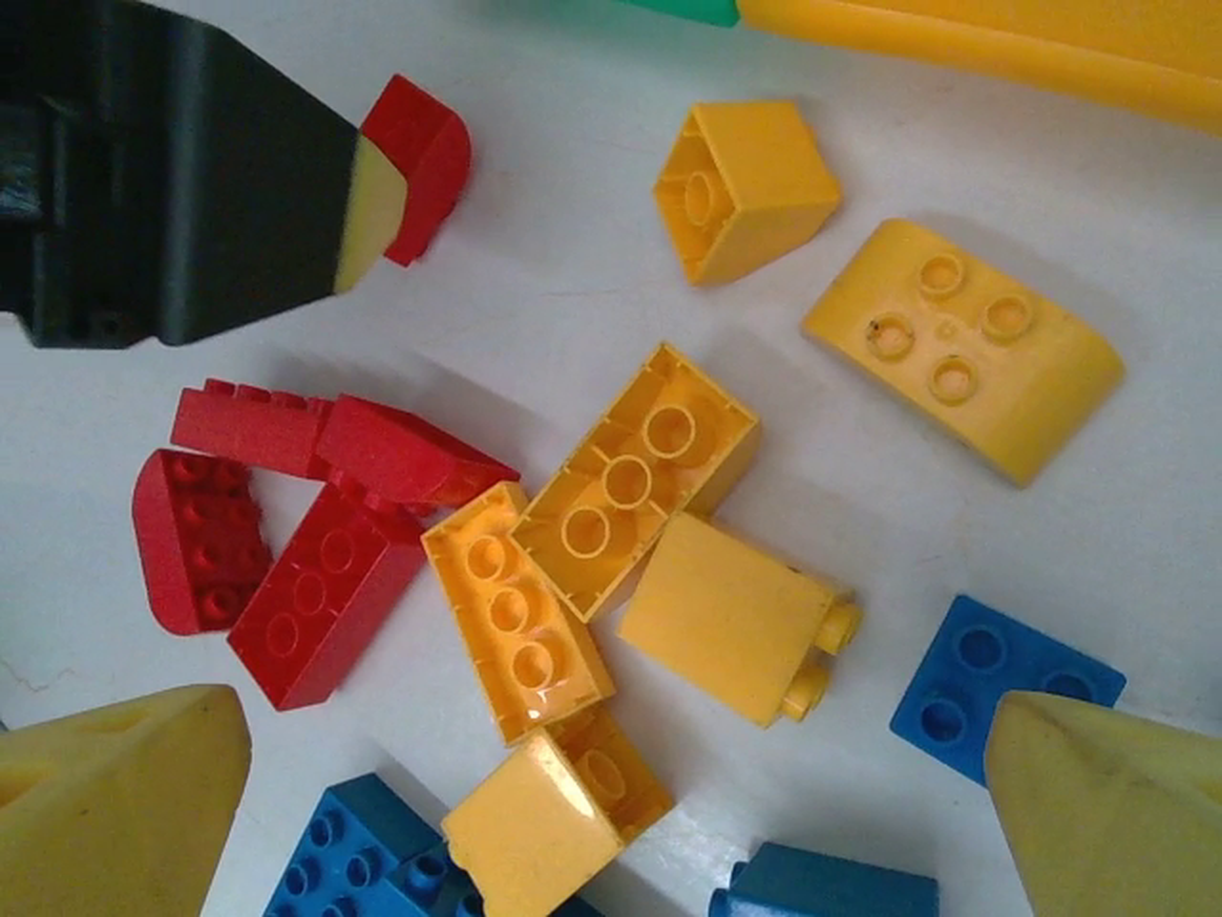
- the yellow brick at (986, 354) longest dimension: 2 inches
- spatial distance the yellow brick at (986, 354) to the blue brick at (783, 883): 5 inches
